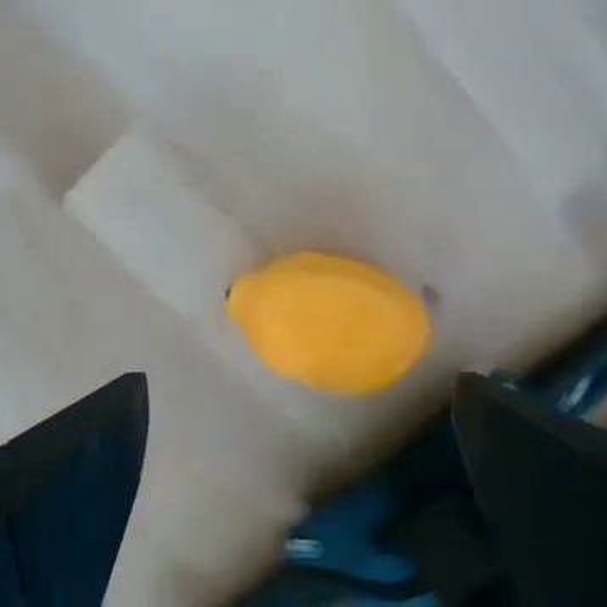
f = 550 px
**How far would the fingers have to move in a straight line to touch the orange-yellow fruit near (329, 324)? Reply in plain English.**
From the fingertips, the distance to the orange-yellow fruit near (329, 324) comes to 7.5 centimetres.

